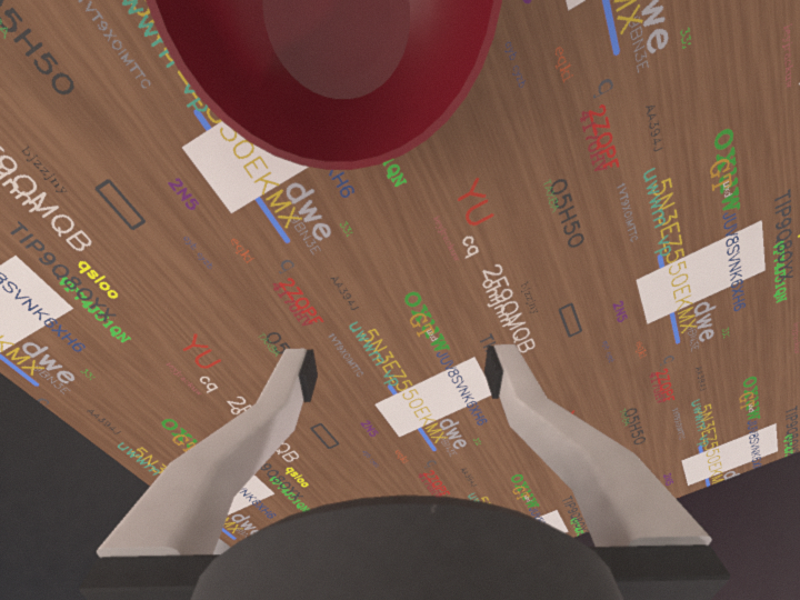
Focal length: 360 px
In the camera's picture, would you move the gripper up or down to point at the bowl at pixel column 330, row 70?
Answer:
Up from the camera's view.
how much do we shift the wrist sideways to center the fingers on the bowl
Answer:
About 3.1 centimeters left, I think.
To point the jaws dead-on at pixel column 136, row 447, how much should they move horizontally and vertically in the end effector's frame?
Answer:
Move the gripper 18.5 centimeters left and 13.1 centimeters down.
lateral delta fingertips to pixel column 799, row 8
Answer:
19.0 centimeters right to line up with pixel column 799, row 8.
